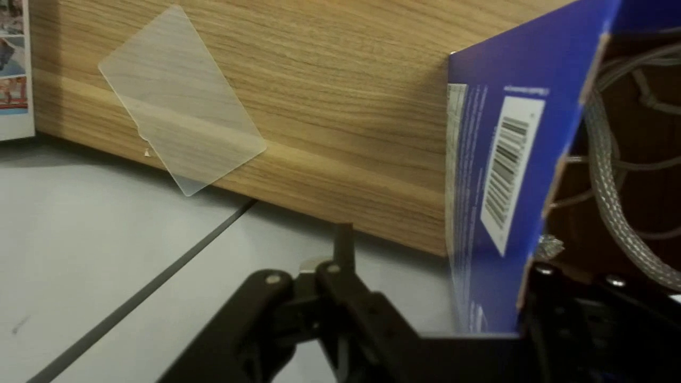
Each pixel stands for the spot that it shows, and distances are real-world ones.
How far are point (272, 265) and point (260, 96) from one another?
139mm

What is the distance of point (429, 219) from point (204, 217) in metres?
0.195

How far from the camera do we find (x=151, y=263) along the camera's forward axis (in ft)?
0.851

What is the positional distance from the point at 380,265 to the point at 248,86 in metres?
0.193

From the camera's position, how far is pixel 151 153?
1.138 ft

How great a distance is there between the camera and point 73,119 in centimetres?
34.7

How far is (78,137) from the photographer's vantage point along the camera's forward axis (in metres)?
0.351

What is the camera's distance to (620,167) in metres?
0.292

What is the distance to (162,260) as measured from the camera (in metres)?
0.267

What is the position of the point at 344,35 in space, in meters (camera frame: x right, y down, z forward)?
(0.001, -0.123, 0.302)

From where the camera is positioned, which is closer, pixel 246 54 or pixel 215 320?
pixel 215 320

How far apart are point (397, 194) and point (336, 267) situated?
0.215 meters

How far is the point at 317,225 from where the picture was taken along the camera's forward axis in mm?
390

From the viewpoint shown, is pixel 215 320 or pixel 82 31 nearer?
pixel 215 320

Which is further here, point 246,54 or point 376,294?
point 246,54

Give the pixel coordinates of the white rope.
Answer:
[611,186]

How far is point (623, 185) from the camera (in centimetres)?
29.9

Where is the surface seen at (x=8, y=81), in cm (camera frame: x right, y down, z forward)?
(-27.5, -9.3, 32.2)
